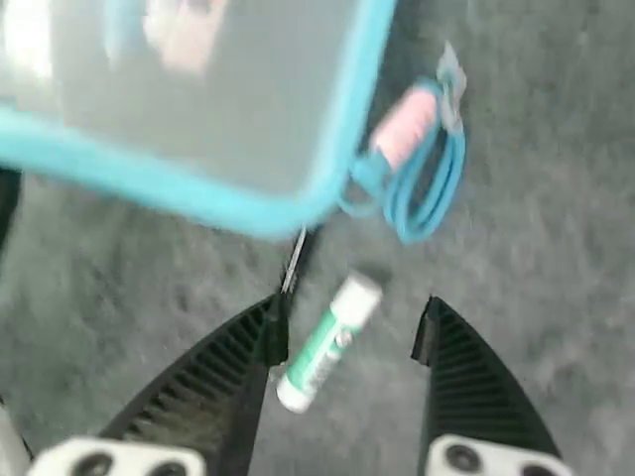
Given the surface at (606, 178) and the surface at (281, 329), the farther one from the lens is the surface at (606, 178).
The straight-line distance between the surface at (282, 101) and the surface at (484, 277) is 13.7 cm.
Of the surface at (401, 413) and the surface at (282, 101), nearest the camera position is the surface at (282, 101).
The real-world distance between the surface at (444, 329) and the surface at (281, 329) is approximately 4.3 cm.
